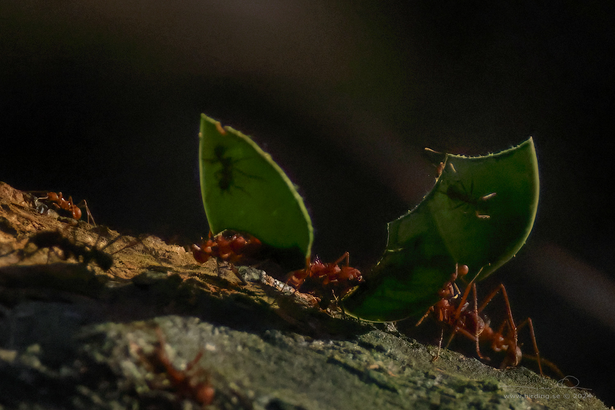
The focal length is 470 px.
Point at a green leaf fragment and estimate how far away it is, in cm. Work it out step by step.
Pixel: (452, 232)
Endpoints: (358, 317), (536, 157)
Apparent size = √((536 − 358)² + (317 − 157)²) = 239 px
Real size ≈ 1.8 cm
Distance = focal length × real size / apparent size = 470 × 1.8 / 239 = 3.5 cm
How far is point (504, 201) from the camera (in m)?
0.033
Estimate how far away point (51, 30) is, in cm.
5.1
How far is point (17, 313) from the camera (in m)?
0.026
